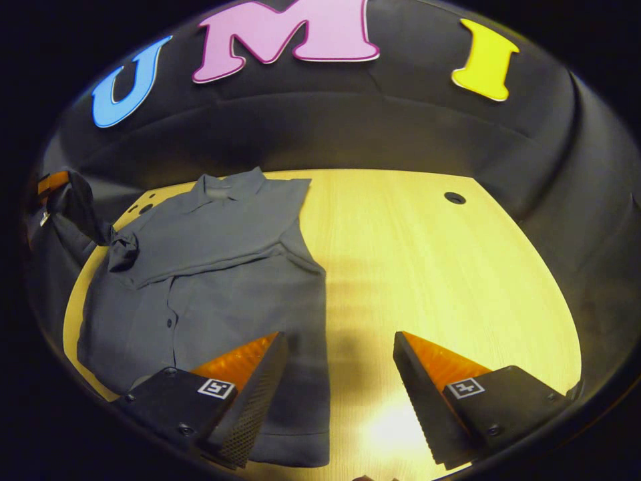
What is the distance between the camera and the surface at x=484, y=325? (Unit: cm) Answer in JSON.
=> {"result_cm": 19.0}
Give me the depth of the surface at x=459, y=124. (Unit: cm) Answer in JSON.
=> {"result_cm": 33.5}
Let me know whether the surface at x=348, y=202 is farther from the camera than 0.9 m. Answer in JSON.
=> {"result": false}
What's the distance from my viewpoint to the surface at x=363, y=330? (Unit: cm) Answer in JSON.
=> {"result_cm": 21.6}
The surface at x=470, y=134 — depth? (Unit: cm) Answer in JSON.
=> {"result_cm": 35.1}
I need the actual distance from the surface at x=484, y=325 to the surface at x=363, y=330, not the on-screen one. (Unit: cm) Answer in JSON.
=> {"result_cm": 15.8}
